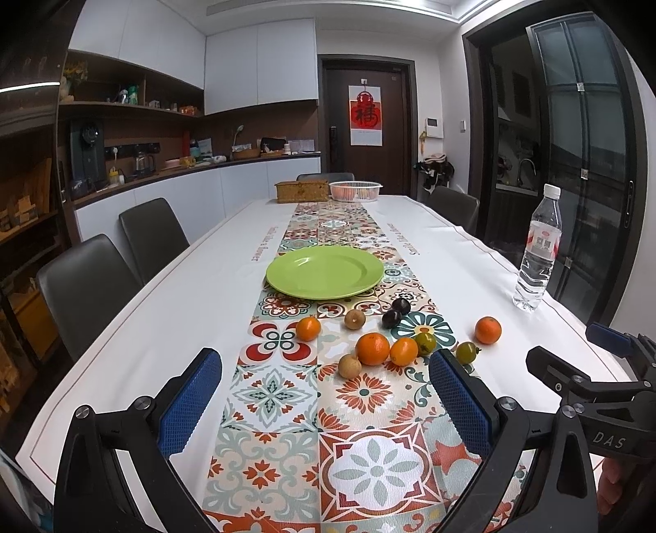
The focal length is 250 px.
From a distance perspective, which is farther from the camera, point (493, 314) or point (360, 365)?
point (493, 314)

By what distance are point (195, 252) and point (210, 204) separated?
134.6 centimetres

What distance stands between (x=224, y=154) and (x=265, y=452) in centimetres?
254.9

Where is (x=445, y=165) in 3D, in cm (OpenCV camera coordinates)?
(111.4, -104.8, 198.8)

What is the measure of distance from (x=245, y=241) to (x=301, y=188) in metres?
0.58

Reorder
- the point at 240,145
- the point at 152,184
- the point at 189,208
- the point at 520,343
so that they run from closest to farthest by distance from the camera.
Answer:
the point at 520,343
the point at 152,184
the point at 189,208
the point at 240,145

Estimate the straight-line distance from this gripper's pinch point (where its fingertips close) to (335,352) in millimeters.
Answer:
183

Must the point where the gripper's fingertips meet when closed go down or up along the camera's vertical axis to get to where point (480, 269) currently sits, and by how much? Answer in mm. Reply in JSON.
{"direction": "up", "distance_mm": 56}

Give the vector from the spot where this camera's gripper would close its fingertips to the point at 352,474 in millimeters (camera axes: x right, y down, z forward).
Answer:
(23, 131, 35)

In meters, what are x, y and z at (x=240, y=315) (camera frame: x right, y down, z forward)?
(-0.133, 0.058, 0.382)

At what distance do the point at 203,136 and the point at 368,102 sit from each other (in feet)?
5.62

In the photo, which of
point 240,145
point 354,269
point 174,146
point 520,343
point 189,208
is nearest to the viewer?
point 520,343

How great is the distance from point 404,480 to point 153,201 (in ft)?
4.56

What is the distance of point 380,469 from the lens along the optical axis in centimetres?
16.7

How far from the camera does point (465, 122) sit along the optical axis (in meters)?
1.61

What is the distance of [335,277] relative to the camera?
1.538 feet

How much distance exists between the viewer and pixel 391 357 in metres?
0.27

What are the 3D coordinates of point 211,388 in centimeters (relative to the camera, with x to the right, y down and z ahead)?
(-5.0, 4.8, 9.5)

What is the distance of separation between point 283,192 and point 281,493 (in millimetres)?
1204

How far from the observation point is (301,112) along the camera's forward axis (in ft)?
6.52

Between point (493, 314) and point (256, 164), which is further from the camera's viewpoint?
point (256, 164)

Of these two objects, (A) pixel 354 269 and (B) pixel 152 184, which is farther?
(B) pixel 152 184

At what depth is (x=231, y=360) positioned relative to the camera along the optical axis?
29.4cm

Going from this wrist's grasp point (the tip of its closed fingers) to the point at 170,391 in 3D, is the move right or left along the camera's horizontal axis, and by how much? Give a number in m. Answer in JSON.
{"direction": "left", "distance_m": 0.055}

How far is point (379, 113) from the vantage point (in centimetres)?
215.8

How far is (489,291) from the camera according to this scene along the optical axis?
1.350 ft

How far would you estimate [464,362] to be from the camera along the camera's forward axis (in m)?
0.26
